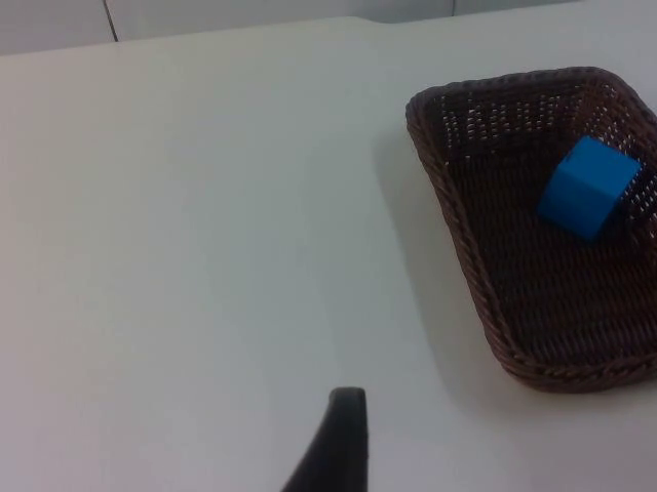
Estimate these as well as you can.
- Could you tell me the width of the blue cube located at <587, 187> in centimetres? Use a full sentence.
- The breadth of the blue cube located at <587, 187> is about 5.0 cm.
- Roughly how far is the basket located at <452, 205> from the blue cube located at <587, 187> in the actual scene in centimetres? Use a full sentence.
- A string stretched from the basket located at <452, 205> to the blue cube located at <587, 187> would measure 10.4 cm.
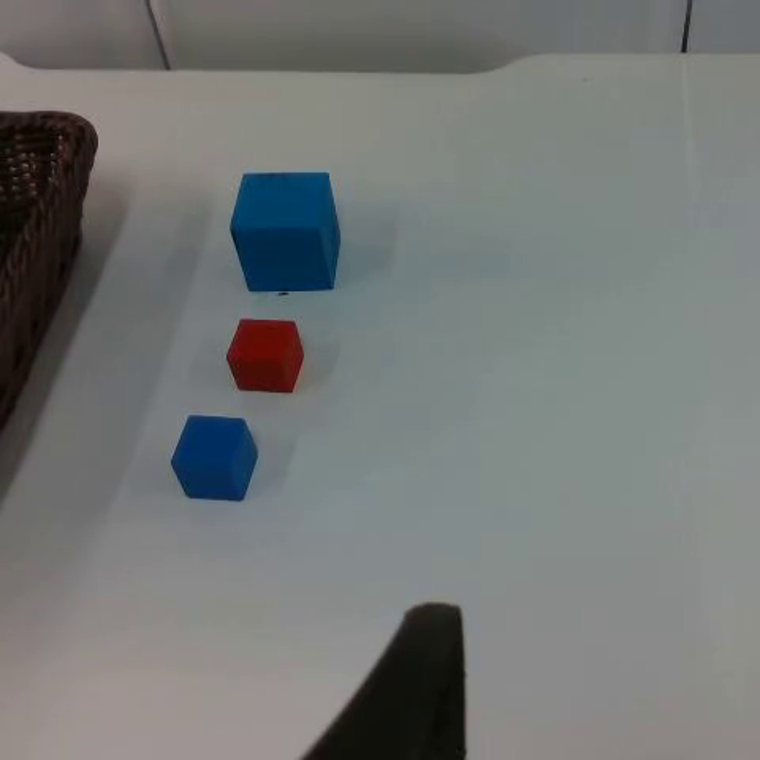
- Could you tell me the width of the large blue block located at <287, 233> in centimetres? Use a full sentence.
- The breadth of the large blue block located at <287, 233> is about 6.3 cm.
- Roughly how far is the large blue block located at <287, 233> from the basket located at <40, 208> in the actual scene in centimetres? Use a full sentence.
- A string stretched from the large blue block located at <287, 233> to the basket located at <40, 208> would measure 12.5 cm.
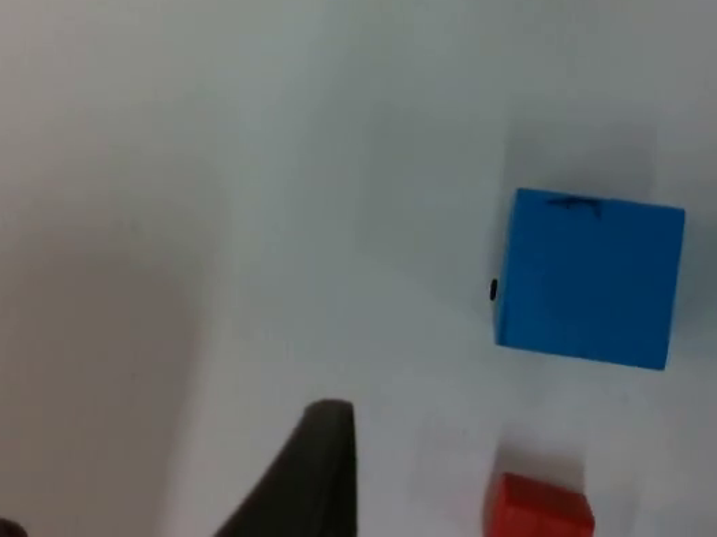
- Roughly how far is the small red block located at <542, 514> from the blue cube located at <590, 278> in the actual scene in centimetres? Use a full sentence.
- A string stretched from the small red block located at <542, 514> to the blue cube located at <590, 278> would measure 8.1 cm.
